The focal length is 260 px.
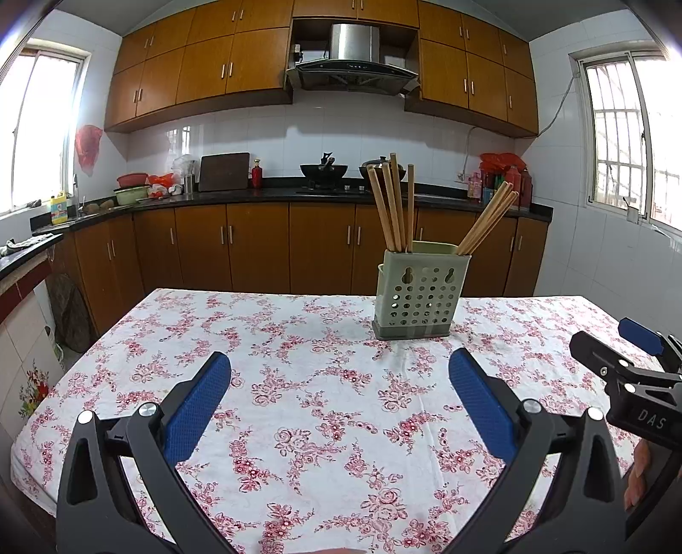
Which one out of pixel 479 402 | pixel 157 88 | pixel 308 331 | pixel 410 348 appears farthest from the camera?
pixel 157 88

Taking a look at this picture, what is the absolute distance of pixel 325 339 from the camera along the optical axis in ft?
1.315

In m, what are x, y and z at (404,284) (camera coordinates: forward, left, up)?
(0.369, -0.092, -0.011)

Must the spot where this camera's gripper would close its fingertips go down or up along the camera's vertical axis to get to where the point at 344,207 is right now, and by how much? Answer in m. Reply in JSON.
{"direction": "up", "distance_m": 0.437}

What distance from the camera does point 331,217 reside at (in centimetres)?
150.2

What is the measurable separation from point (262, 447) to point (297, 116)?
2123 mm

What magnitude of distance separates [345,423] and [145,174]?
2381 mm

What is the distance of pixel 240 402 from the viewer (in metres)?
0.262

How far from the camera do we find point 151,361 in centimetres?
29.3

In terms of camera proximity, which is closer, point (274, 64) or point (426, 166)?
point (274, 64)

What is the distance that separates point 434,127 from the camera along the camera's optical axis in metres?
1.838

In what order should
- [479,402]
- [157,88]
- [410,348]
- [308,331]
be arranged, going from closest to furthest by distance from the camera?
[479,402] < [410,348] < [308,331] < [157,88]

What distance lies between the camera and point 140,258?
149.1 cm

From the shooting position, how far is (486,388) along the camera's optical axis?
0.264 ft

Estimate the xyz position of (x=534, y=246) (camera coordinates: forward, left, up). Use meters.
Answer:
(1.633, -1.516, 0.240)

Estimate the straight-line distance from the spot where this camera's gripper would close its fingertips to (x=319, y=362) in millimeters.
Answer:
233

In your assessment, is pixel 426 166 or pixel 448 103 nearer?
pixel 448 103

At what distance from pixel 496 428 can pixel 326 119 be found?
7.059 ft

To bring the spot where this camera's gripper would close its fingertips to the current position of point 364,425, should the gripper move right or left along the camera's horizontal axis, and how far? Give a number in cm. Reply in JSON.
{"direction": "right", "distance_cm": 2.6}

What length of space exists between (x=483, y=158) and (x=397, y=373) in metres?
2.280

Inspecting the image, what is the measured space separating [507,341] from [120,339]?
67.5 centimetres

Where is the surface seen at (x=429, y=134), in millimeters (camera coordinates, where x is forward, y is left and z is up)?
(1860, -733, 1174)

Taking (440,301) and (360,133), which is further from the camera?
(360,133)

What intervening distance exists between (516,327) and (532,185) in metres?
2.012

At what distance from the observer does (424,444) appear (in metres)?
0.220

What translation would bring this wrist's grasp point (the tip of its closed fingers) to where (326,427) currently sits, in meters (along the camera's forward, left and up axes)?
(0.114, 0.015, -0.123)

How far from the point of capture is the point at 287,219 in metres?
1.485
